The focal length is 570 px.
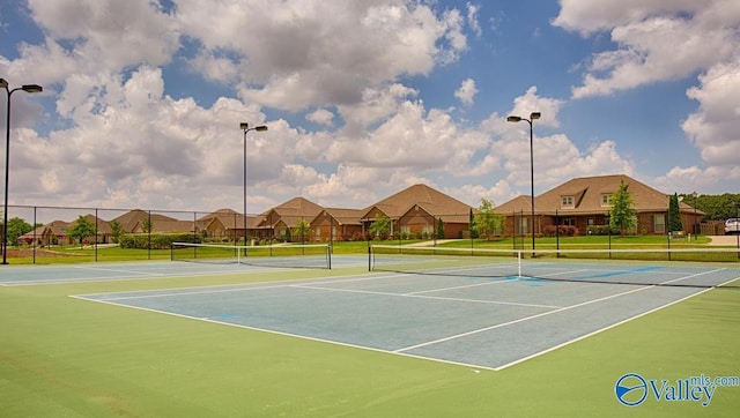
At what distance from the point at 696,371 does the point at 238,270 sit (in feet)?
60.9

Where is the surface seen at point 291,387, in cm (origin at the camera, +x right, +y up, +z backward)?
(-70, -161, -514)

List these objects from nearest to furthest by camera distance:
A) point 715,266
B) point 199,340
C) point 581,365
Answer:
point 581,365 < point 199,340 < point 715,266

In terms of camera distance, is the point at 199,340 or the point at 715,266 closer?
the point at 199,340

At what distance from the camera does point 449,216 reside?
2662 inches

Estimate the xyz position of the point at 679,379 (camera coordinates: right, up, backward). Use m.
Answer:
(2.91, -1.61, -5.37)

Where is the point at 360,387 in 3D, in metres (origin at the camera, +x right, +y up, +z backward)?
(-0.09, -1.62, -5.15)

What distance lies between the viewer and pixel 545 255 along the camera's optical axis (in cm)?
3384

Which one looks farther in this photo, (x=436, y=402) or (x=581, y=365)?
(x=581, y=365)

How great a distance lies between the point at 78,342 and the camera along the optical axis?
7348 millimetres

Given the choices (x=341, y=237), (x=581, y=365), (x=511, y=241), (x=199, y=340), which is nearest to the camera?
(x=581, y=365)

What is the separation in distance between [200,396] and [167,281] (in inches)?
519

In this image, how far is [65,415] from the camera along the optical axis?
440cm

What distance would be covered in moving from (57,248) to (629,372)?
57.8 meters

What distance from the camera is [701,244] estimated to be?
38.8 metres

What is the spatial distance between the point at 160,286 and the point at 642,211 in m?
49.0

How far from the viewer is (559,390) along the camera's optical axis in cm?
498

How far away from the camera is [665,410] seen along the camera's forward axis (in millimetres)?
4461

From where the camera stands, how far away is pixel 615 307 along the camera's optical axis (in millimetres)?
10812

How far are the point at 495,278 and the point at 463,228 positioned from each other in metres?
48.9

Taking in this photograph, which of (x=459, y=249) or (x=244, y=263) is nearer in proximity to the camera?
(x=244, y=263)

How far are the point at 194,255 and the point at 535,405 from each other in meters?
31.4

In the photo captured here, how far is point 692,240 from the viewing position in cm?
4297
